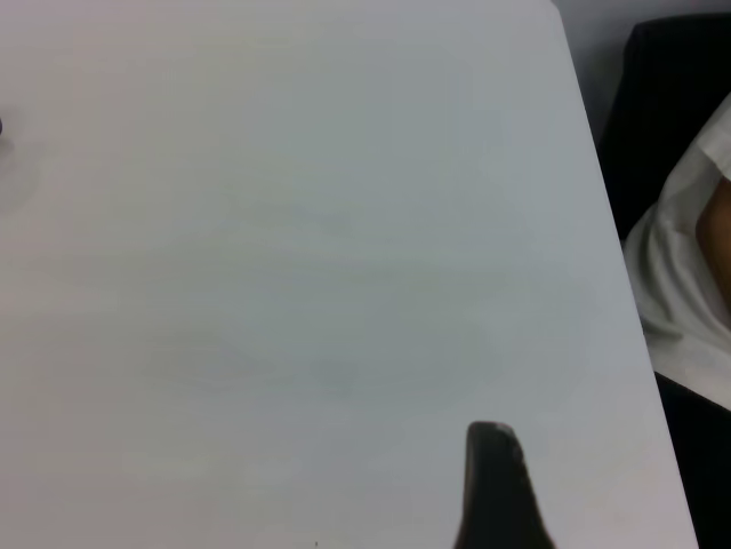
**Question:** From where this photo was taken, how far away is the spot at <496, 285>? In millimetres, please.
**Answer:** 550 millimetres

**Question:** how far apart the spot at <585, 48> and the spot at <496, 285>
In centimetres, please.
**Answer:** 48.2 centimetres

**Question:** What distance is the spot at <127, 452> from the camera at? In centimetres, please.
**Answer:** 46.0 centimetres

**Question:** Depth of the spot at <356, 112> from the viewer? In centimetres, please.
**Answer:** 63.1 centimetres

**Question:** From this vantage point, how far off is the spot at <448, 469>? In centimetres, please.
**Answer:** 47.2 centimetres

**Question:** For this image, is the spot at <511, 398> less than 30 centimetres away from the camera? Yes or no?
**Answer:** No

